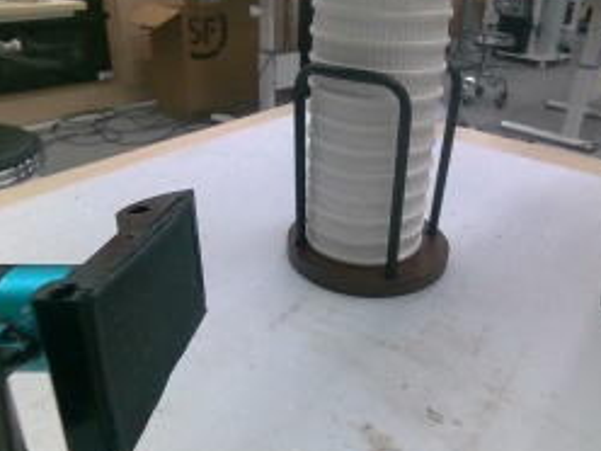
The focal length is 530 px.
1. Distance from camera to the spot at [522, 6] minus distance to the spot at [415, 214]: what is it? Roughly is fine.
Around 3.69 m
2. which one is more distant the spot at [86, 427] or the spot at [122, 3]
The spot at [122, 3]
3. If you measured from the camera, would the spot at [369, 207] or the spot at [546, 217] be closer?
The spot at [369, 207]
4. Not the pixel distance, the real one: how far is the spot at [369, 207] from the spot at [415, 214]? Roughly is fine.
Around 0.03 m
